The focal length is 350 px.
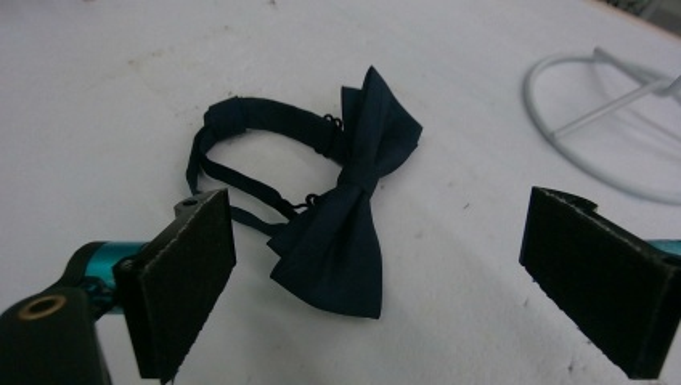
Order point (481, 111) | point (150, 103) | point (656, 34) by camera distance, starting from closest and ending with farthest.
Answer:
point (150, 103)
point (481, 111)
point (656, 34)

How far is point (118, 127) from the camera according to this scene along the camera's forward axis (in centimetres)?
19.2

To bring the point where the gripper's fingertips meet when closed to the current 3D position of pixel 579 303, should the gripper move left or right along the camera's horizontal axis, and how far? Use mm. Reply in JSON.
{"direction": "right", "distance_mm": 46}

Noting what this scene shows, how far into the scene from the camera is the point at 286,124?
0.190 m

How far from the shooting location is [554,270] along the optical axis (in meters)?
0.087

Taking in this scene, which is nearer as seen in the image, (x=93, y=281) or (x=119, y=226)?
(x=93, y=281)

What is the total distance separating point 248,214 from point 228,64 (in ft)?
0.389

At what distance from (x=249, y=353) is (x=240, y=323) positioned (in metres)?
0.012

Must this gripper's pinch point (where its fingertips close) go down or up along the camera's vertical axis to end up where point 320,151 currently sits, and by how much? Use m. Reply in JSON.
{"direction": "up", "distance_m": 0.029}

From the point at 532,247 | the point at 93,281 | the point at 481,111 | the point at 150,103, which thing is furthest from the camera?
the point at 481,111

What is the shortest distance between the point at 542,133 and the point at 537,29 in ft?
0.423

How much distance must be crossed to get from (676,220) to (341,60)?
0.712 ft

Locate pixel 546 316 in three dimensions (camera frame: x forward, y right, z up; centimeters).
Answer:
(15.0, 9.0, -5.4)

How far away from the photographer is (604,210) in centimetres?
18.6

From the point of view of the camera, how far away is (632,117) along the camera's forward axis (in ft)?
0.763

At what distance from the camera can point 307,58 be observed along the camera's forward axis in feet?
0.791

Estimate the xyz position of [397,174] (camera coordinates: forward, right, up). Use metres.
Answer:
(0.189, 0.031, 0.010)

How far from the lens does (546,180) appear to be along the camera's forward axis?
0.640ft

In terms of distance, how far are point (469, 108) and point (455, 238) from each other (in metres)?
0.098

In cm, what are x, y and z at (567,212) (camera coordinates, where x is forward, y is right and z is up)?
(8.2, 5.4, -0.5)

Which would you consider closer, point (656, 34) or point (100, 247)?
point (100, 247)

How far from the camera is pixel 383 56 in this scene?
0.249 m

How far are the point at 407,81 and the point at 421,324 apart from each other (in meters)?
0.160

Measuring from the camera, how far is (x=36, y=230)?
154 millimetres

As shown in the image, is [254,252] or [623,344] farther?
[254,252]

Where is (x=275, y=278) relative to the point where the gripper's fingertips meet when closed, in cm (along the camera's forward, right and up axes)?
(1.4, -3.2, -2.5)

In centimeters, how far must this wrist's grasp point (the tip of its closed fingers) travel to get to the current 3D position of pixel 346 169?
4.9
